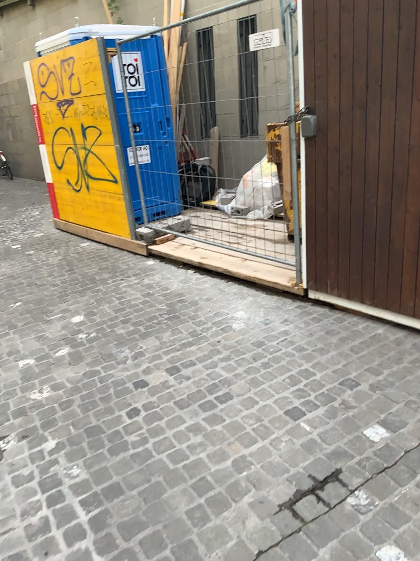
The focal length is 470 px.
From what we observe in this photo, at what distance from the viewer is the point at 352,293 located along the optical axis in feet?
10.5

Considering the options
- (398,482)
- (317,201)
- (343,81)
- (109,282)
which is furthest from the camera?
(109,282)

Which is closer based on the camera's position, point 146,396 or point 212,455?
point 212,455

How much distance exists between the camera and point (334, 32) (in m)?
2.71

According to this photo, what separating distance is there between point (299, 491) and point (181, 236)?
11.2ft

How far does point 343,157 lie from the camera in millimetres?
2908

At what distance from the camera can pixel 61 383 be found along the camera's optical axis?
279 centimetres

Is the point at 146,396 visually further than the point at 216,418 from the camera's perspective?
Yes

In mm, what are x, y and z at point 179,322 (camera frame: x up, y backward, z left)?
(-350, -3420, 218)

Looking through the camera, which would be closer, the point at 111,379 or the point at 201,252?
the point at 111,379

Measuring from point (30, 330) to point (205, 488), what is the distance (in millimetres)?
2134

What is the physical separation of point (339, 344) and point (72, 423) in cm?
162

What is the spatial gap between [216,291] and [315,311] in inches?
35.1

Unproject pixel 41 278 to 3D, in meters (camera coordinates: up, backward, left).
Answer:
(-0.04, -4.60, 1.65)

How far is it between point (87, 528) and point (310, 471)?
3.04ft

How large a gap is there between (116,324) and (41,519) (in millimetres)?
1737

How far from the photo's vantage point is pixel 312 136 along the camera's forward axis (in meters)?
3.02

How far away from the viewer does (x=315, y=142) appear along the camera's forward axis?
302cm

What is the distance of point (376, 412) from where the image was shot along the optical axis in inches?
89.0

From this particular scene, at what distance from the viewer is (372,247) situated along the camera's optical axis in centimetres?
296

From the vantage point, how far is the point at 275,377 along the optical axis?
2.62 meters

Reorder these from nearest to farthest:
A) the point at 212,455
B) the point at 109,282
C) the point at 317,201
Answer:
1. the point at 212,455
2. the point at 317,201
3. the point at 109,282

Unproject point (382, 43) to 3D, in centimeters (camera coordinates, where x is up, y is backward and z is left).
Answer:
(124, -251, -94)
